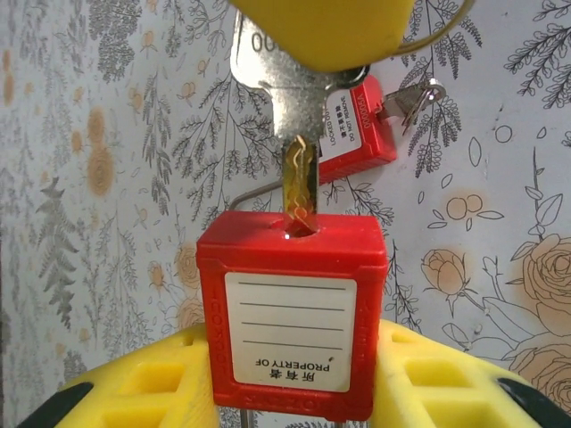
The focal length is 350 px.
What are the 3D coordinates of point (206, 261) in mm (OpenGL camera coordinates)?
(-17, -10, -70)

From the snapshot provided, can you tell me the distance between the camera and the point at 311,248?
0.067 meters

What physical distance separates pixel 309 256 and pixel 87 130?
0.328m

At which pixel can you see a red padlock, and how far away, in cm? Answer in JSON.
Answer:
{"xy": [293, 312], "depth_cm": 7.1}

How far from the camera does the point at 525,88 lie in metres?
0.126

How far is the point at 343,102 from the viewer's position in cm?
14.6

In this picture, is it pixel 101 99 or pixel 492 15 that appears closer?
pixel 492 15

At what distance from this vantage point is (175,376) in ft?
0.223

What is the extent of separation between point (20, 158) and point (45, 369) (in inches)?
9.84

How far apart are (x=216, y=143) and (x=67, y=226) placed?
0.222 m

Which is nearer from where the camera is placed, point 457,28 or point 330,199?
point 457,28

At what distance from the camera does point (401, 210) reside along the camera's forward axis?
0.499 feet

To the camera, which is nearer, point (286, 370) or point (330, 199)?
point (286, 370)

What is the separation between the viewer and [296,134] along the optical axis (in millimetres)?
65

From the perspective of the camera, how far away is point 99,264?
12.02 inches

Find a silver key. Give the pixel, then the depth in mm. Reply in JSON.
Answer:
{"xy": [299, 183], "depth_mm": 69}

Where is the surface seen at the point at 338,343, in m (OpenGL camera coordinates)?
(0.010, -0.027, -0.072)

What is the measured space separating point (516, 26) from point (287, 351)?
5.56 inches

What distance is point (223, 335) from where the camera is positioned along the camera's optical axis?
0.075m
